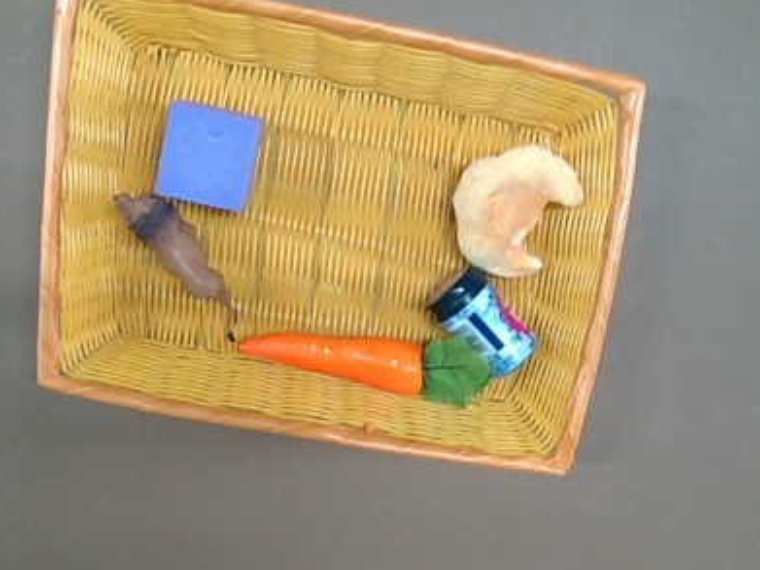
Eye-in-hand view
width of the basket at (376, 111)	39.7 centimetres
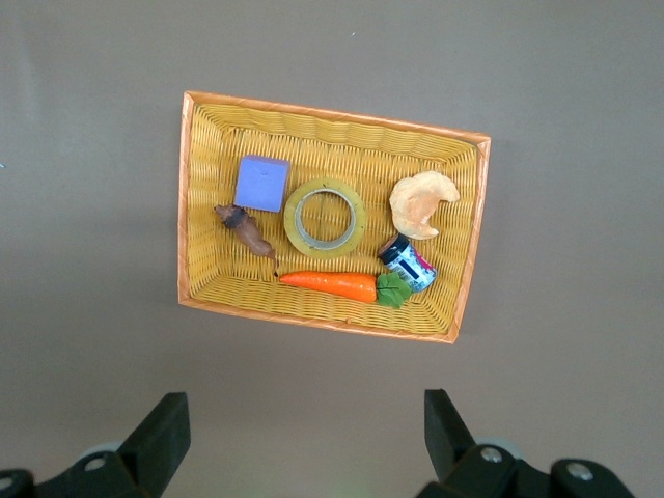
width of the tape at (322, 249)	11.0 centimetres
